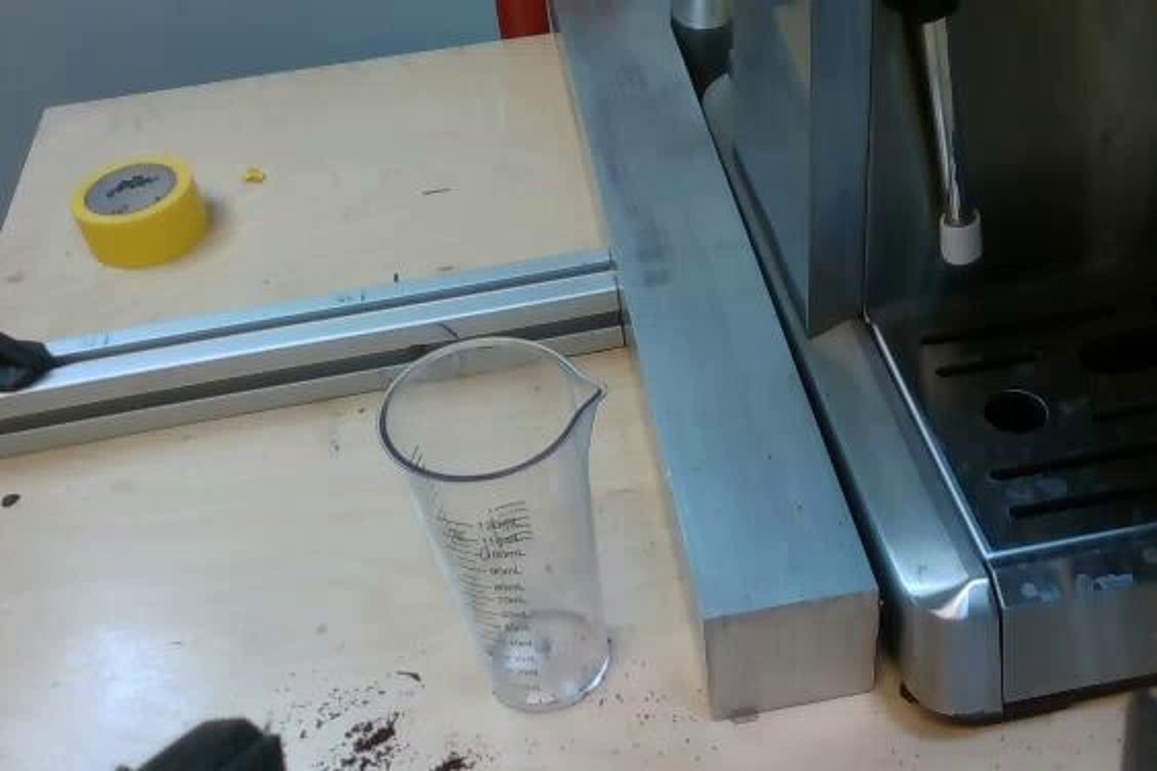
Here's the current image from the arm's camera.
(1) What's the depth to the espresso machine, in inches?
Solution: ~13.5 inches
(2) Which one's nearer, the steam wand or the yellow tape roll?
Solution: The steam wand
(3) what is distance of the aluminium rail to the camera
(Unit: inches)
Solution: ~16.3 inches
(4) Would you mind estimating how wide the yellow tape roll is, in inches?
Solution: ~2.2 inches
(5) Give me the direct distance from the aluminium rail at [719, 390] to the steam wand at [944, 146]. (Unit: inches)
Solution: ~4.1 inches
